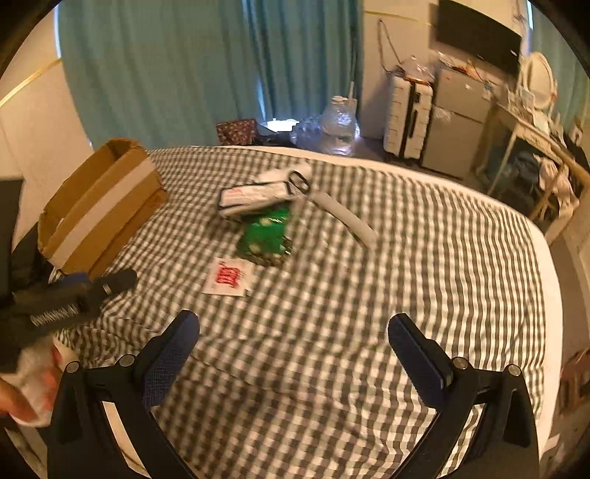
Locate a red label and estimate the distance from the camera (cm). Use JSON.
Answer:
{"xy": [229, 278], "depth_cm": 29.6}

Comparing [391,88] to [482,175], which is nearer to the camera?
[391,88]

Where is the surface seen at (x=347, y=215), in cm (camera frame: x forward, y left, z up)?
(33.1, -7.8, 4.5)

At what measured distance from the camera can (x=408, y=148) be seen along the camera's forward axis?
1358mm

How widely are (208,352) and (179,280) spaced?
126 millimetres

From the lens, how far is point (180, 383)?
0.21 meters

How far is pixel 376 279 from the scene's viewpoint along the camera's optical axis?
278 millimetres

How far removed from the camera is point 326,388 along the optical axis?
8.05 inches

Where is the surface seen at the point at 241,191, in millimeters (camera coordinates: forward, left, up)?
(335, 82, 84)

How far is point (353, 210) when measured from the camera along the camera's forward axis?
13.30 inches

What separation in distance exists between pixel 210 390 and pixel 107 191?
1.148 feet

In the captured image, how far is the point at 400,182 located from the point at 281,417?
1.273 ft

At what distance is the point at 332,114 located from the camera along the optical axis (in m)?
1.28

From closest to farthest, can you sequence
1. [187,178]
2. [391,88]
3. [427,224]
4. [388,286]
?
[388,286], [427,224], [187,178], [391,88]

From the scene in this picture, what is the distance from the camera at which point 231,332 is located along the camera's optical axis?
258mm

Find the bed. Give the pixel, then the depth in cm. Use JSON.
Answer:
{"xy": [443, 295], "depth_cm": 24.8}

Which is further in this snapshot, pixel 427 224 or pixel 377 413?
pixel 427 224

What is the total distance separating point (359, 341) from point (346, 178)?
0.26 metres

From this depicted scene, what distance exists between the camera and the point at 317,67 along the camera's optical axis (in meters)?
1.46
